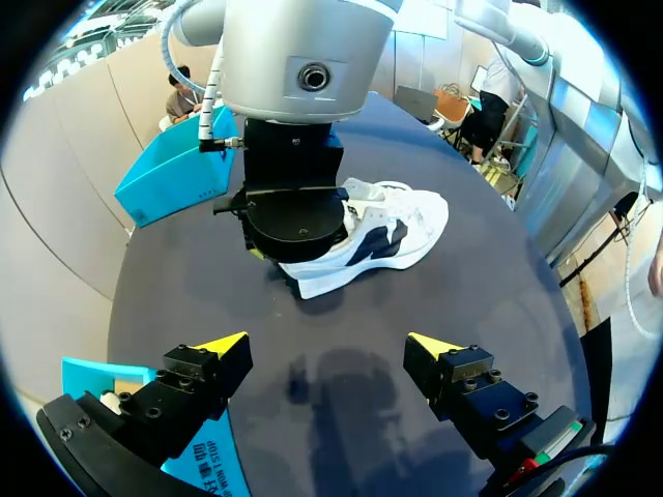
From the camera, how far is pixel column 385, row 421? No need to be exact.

20 cm

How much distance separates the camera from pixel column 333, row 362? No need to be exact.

26 cm

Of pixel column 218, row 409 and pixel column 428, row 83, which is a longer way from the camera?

pixel column 428, row 83

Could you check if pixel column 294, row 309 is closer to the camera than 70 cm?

yes

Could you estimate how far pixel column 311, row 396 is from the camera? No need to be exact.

23 cm

